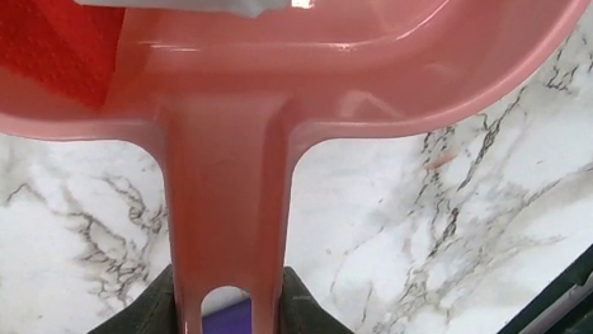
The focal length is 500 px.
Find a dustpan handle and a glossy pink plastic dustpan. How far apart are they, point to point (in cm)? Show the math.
Dustpan handle: pixel (226, 163), depth ~ 10.2 cm
Glossy pink plastic dustpan: pixel (393, 53), depth ~ 11.6 cm
Difference across the image ~ 4.7 cm
Depth difference = 11.6 - 10.2 = 1.4 cm
Distance = sqrt(difference across the image**2 + depth difference**2) = sqrt(4.7**2 + 1.4**2) = 4.9 cm
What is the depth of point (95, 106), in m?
0.099
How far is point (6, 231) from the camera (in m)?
0.227
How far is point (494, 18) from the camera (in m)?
0.104
